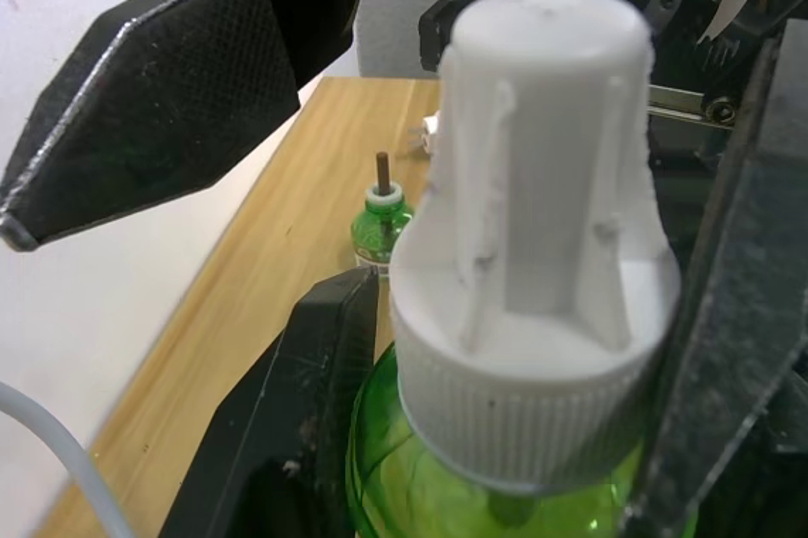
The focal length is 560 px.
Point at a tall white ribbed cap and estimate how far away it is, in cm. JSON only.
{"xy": [535, 273], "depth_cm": 5.5}
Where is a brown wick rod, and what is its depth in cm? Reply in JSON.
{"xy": [382, 156], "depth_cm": 33.6}
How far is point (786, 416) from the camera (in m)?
0.060
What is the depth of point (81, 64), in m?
0.066
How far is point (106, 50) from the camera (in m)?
0.066
